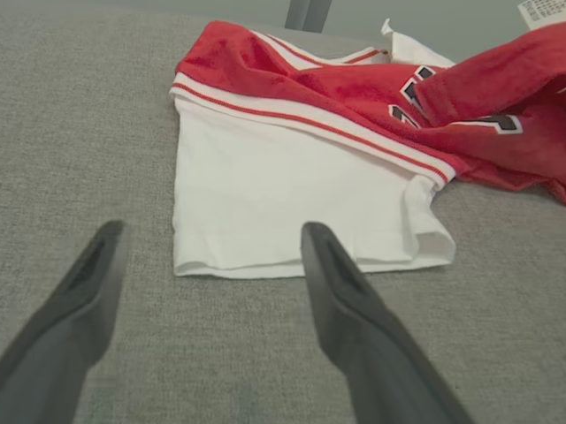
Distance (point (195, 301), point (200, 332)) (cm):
1.3
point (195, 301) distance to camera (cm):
16.2
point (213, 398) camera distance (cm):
14.2
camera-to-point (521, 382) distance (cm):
18.1
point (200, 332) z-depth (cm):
15.4
